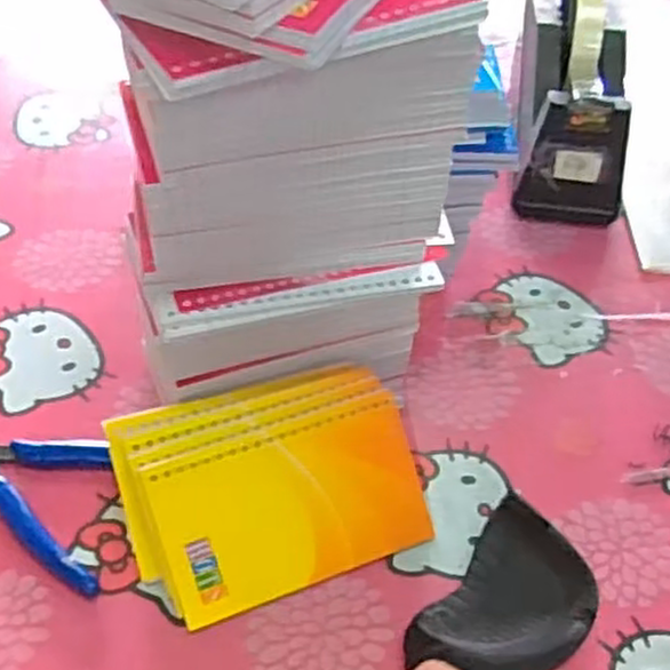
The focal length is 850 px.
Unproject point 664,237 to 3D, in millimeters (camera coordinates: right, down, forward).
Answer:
(241, -71, 612)

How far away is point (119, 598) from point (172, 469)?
0.071 m

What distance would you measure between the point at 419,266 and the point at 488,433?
0.128 m

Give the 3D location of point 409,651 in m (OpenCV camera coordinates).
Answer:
(0.035, 0.146, 0.382)

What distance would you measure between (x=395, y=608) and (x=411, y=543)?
0.120 feet

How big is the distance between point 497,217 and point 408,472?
0.829 ft

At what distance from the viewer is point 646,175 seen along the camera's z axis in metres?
0.673

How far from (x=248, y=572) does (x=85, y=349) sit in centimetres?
19.2

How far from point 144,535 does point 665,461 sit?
289 mm

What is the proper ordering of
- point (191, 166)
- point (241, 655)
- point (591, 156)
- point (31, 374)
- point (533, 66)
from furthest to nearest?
point (533, 66)
point (591, 156)
point (31, 374)
point (241, 655)
point (191, 166)

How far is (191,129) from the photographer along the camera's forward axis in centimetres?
33.5

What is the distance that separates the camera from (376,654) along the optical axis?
15.48 inches

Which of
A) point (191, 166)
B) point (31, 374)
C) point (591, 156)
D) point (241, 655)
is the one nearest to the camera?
point (191, 166)

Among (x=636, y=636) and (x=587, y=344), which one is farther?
(x=587, y=344)

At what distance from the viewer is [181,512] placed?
15.70 inches

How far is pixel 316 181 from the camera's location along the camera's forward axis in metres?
0.366

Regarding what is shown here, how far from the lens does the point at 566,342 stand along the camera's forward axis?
0.536 metres

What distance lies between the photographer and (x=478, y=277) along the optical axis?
56.8 centimetres

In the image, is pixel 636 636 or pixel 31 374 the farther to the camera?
pixel 31 374

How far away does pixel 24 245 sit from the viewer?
58.9cm

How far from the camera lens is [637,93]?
773 millimetres

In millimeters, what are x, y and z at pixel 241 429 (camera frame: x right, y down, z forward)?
(-46, 46, 416)

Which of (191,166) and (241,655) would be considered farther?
(241,655)
